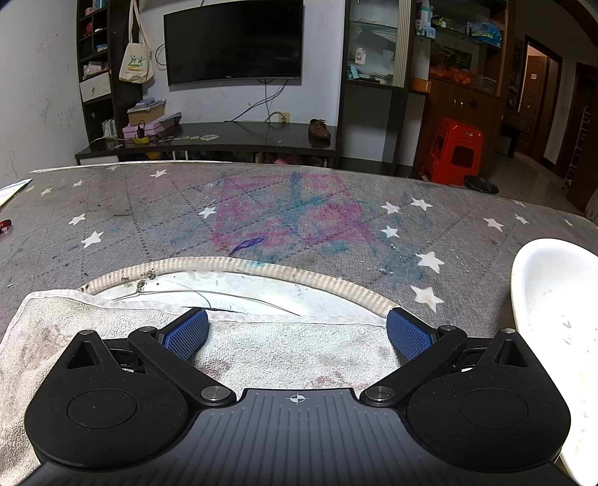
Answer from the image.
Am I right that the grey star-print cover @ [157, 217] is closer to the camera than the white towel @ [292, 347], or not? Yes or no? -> no
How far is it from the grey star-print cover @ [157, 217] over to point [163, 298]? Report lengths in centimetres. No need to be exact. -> The grey star-print cover @ [157, 217] and point [163, 298] sit about 11cm from each other.
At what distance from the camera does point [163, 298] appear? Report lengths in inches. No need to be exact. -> Relative to the camera, point [163, 298] sits at a depth of 6in.
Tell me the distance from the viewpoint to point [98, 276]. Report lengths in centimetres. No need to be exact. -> From the lens, point [98, 276] is about 17cm away.
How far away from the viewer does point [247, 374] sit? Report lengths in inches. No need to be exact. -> The distance from the camera to point [247, 374] is 5in.
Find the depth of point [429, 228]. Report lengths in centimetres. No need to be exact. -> The camera is separated from point [429, 228] by 24cm.
